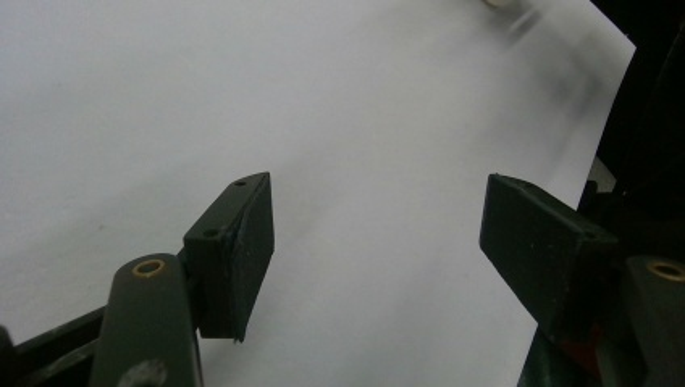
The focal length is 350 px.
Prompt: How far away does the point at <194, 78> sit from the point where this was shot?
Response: approximately 17.6 cm

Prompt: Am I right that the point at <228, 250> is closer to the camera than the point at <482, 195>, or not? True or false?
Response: true

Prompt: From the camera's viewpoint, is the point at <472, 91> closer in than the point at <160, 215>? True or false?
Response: false

